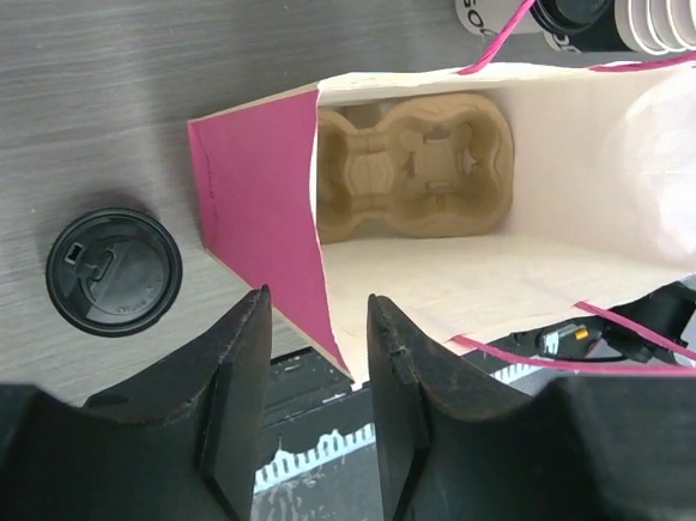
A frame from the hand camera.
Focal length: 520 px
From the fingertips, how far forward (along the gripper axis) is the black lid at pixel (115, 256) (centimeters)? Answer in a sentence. The remaining forward travel before the fingers are even with the black lid at pixel (115, 256) is 15.0 centimeters.
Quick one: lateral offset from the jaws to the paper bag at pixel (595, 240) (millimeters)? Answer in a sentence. The lateral move that lines the hand up with the paper bag at pixel (595, 240) is 171 millimeters to the right.
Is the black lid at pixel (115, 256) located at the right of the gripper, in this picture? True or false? False.
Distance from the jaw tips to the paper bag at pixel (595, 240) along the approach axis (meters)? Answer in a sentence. Ignoring sideways offset, the paper bag at pixel (595, 240) is ahead of the fingertips along the approach axis by 0.122 meters.
